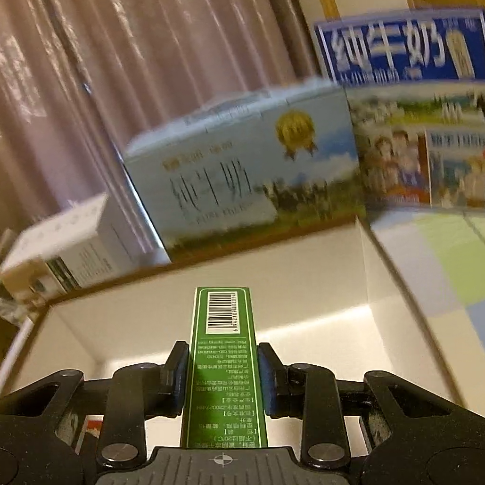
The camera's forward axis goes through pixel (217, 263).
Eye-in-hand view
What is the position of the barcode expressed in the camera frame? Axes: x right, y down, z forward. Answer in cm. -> [0.0, 2.1, 14.1]
